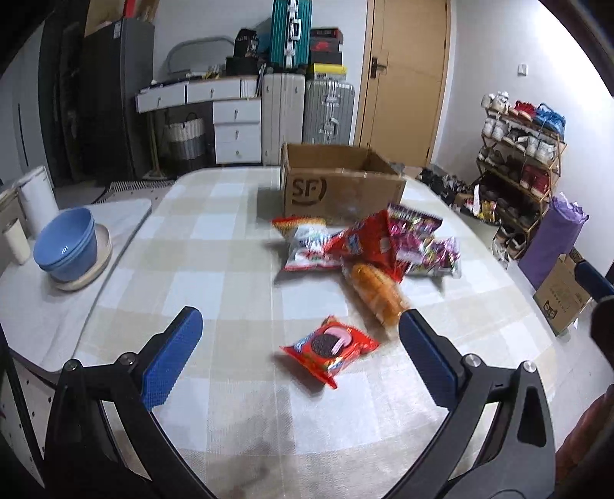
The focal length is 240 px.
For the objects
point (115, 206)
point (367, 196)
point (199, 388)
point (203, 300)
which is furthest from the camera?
point (115, 206)

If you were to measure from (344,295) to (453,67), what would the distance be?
299.8 centimetres

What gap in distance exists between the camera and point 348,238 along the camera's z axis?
1.026 ft

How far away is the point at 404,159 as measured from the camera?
8.098 feet

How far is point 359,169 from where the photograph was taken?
531mm

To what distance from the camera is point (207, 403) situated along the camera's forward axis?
0.578 feet

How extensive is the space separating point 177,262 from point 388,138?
2569mm

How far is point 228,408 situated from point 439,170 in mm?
2892

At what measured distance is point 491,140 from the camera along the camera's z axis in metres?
1.321

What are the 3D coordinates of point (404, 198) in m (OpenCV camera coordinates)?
(0.271, -0.112, 0.568)

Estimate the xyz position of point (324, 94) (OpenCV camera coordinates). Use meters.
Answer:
(0.176, -1.097, 1.513)

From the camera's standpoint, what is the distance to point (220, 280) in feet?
1.022

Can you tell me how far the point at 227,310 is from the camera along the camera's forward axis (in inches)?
10.73

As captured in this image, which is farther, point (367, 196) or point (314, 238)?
point (367, 196)

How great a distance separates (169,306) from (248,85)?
171.0cm

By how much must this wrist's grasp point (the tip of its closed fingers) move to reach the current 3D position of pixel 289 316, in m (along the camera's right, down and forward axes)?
(-0.013, 0.056, 0.145)

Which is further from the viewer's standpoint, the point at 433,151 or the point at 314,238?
the point at 433,151

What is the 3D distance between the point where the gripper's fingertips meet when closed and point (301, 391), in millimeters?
134

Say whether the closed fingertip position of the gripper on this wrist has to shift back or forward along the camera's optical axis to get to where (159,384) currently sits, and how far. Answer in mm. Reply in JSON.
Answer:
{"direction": "back", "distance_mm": 71}

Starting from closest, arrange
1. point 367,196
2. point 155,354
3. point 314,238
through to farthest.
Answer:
point 155,354
point 314,238
point 367,196

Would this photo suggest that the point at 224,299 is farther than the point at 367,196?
No

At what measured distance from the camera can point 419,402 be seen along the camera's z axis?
184mm

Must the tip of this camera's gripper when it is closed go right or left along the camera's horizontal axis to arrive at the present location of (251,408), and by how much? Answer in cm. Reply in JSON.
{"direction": "left", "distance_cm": 4.7}

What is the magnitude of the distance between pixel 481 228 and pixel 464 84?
1949 millimetres

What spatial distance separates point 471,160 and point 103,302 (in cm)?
269.1

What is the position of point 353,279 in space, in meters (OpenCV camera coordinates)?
(0.069, 0.050, 0.304)

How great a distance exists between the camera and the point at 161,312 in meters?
0.254
